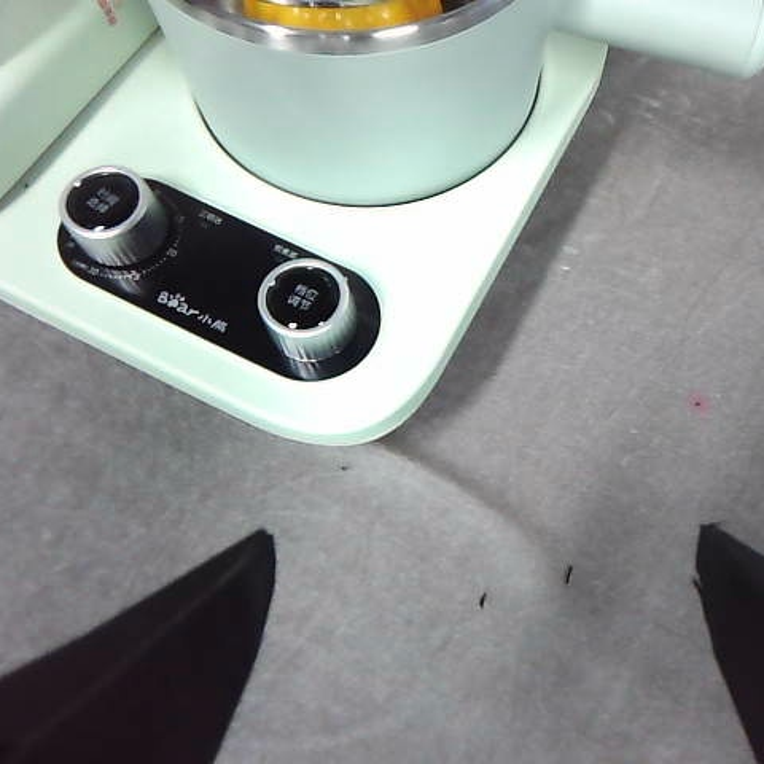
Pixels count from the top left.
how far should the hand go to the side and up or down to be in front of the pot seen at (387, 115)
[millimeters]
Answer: Left by 34 mm, up by 67 mm.
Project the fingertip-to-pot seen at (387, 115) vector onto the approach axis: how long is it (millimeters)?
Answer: 162 mm.
